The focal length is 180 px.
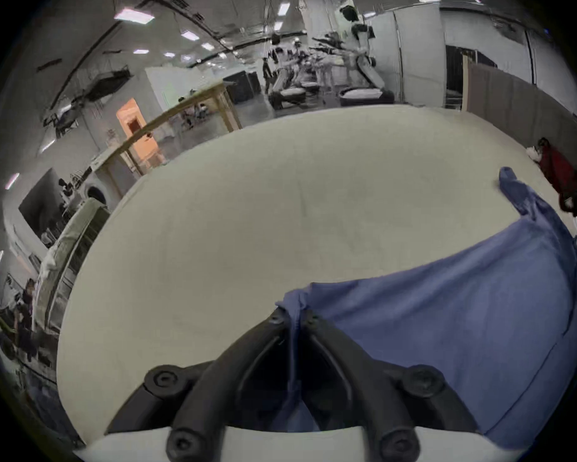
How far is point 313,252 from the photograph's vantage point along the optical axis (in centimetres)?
20.0

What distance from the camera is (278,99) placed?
2694mm

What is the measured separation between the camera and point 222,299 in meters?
0.186

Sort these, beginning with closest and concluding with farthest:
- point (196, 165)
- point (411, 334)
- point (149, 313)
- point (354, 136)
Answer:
point (411, 334), point (149, 313), point (354, 136), point (196, 165)

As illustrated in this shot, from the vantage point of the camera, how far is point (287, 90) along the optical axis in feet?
8.630

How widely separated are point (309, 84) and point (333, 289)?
15.790 feet

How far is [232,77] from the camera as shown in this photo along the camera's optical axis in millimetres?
5084

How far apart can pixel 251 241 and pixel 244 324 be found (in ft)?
0.357

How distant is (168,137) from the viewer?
196.00 inches

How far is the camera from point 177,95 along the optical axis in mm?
4582

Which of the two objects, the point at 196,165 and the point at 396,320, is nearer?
the point at 396,320

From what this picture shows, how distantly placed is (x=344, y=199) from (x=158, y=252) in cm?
33.3

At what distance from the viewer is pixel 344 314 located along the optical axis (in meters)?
0.134

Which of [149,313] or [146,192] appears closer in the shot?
[149,313]

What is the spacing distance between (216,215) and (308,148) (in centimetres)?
25.4

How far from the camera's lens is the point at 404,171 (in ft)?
0.852

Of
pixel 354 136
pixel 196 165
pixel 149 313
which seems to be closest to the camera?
pixel 149 313

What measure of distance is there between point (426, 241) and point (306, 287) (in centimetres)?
15.1

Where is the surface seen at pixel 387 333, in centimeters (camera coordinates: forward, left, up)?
(11.7, -8.1, -8.5)

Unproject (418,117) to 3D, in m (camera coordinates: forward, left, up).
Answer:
(0.463, -0.492, 0.434)

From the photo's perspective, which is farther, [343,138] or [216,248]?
[343,138]

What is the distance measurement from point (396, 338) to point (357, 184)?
22.1cm

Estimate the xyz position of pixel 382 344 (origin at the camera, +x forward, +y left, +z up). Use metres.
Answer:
(0.115, -0.077, -0.095)
